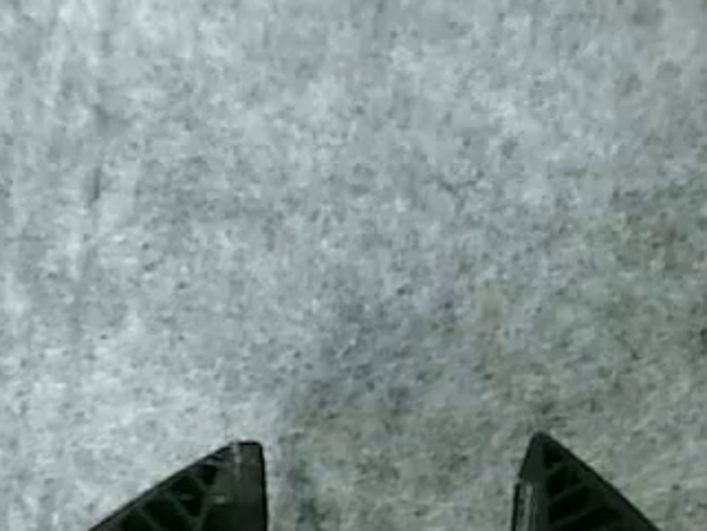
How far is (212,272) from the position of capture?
126mm

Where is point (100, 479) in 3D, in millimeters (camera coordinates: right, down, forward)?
(-34, 28, 131)

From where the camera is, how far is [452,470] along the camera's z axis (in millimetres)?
127

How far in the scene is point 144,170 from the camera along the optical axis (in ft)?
0.410

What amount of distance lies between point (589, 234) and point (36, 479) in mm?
79

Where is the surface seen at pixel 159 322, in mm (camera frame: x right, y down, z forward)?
(-25, 7, 127)

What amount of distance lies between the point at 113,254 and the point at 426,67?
45 mm

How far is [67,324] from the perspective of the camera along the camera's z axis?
12.8 centimetres

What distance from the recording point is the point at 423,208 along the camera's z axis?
0.123 m

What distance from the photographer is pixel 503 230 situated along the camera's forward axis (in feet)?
0.404

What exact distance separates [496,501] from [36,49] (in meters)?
0.081

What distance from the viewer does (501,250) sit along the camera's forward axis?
0.124 metres

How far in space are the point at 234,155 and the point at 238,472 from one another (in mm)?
39

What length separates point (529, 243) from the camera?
123mm

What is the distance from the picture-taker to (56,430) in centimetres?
13.1

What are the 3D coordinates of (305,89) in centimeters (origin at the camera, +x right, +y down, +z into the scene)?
(-0.6, -2.1, 12.2)

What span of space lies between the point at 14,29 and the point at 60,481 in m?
0.059

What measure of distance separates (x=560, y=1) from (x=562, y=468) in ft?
0.177
